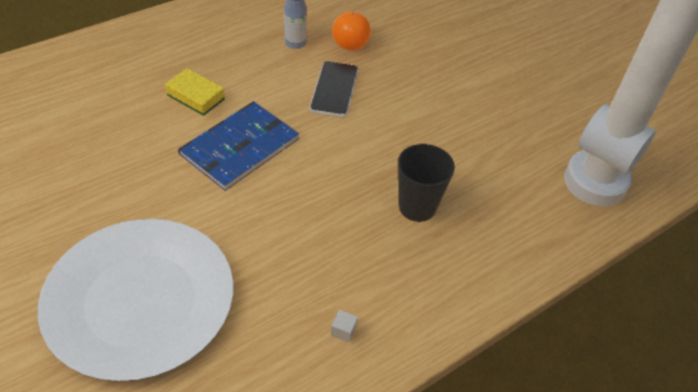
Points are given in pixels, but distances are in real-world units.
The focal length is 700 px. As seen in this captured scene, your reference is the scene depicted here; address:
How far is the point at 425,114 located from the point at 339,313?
470 millimetres

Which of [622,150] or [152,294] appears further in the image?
[622,150]

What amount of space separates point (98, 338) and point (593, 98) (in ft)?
3.203

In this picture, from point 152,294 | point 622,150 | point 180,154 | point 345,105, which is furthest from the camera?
point 345,105

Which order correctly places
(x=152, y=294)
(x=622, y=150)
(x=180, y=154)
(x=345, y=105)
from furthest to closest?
(x=345, y=105), (x=180, y=154), (x=622, y=150), (x=152, y=294)

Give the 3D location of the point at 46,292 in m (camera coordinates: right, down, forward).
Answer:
(-0.418, 0.134, 0.965)

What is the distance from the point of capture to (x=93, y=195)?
1.108 m

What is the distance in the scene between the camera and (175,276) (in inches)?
39.88

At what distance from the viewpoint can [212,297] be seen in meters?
0.983

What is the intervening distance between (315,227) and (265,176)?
13.5cm

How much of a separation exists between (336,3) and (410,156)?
54.4 cm

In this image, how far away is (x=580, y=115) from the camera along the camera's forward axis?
4.258 ft

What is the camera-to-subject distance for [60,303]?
96.3 centimetres

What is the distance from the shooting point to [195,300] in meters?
0.988

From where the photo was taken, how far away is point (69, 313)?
95.7 centimetres

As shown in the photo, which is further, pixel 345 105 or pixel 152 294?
pixel 345 105

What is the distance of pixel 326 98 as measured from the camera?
4.188 ft

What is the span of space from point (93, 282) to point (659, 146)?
98.8 centimetres

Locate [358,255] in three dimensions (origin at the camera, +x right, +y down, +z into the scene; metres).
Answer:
(0.015, 0.091, 1.061)

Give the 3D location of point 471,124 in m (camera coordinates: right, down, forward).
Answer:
(0.223, -0.131, 1.265)

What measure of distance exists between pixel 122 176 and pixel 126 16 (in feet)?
1.435

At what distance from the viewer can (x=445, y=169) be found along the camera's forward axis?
1082 mm
